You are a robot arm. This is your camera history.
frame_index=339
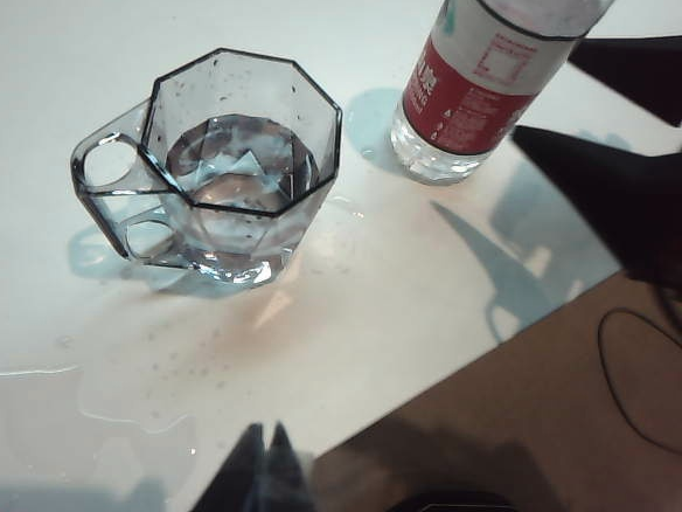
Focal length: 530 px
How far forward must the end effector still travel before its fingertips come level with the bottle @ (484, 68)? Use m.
roughly 0.189 metres
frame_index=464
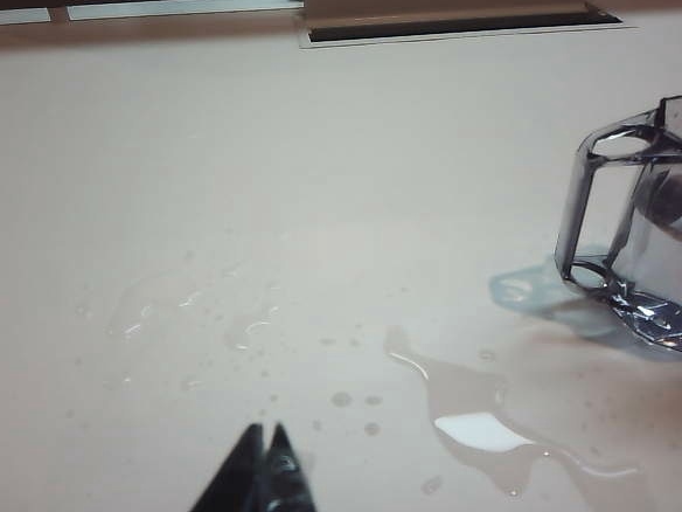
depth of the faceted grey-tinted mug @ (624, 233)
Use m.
roughly 0.251 metres
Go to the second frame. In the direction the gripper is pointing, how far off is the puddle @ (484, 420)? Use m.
roughly 0.097 metres
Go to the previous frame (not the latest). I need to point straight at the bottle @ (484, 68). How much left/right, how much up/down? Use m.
0.084 metres right / 0.026 metres up
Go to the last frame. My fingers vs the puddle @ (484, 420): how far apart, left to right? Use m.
0.079 metres right
